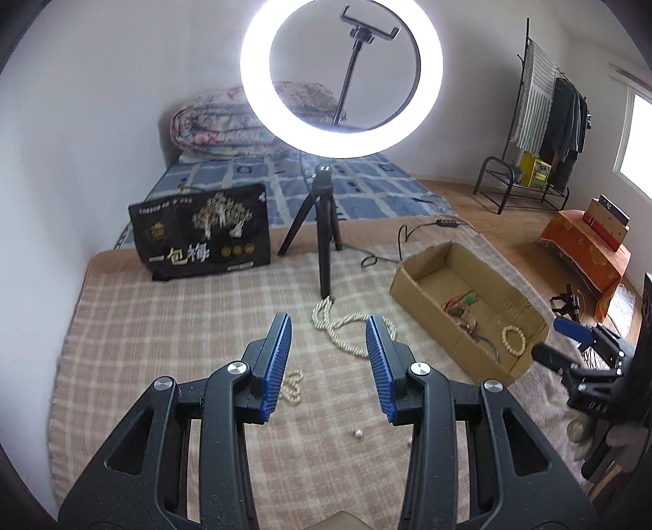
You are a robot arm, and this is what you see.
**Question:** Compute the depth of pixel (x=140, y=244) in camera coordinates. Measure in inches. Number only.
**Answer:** 12.9

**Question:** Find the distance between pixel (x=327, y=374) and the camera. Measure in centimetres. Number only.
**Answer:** 29.3

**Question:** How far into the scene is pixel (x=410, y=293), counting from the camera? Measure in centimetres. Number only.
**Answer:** 35.9

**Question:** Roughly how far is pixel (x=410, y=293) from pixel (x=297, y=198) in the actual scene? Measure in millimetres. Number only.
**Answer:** 451

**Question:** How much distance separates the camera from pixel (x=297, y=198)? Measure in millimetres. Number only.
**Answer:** 695

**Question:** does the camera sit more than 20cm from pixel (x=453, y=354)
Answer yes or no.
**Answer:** yes

